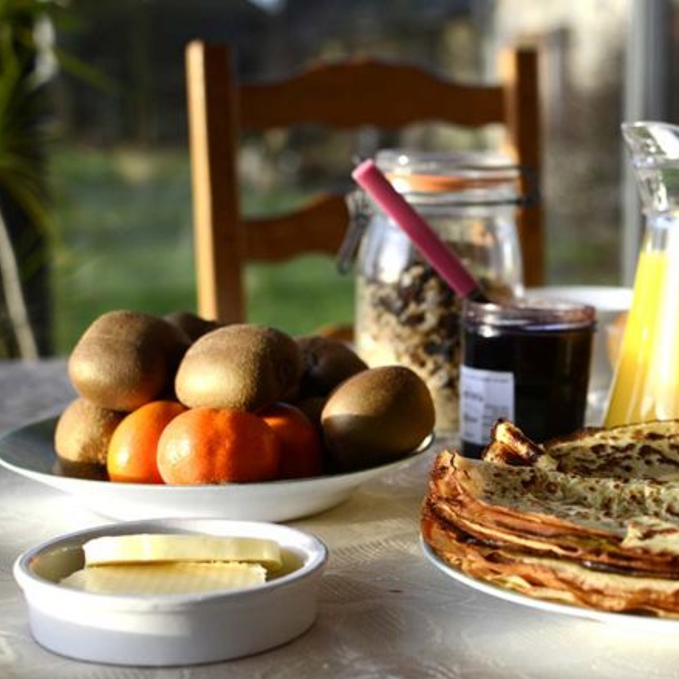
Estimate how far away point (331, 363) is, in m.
0.942
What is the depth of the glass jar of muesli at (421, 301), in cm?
114.5
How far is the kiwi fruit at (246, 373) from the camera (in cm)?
84.8
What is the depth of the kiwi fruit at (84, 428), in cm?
85.9
